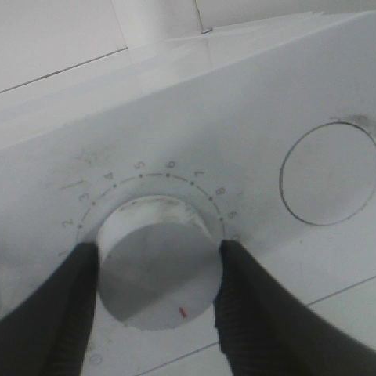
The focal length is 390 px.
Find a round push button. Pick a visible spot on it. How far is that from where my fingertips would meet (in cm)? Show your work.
Where the fingertips would meet: at (154, 274), depth ≈ 12.0 cm
Round push button: at (330, 173), depth ≈ 13.1 cm
Forward = object depth - fingertip depth = 13.1 - 12.0 = 1.1 cm
Right of the fingertips ≈ 5.8 cm
Down from the fingertips ≈ -3.1 cm
Total distance = √(forward² + right² + down²) = √(1.1² + 5.8² + (-3.1)²) = 6.7 cm
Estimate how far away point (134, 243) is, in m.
0.10
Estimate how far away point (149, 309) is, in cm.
11.1
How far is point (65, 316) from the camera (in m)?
0.08
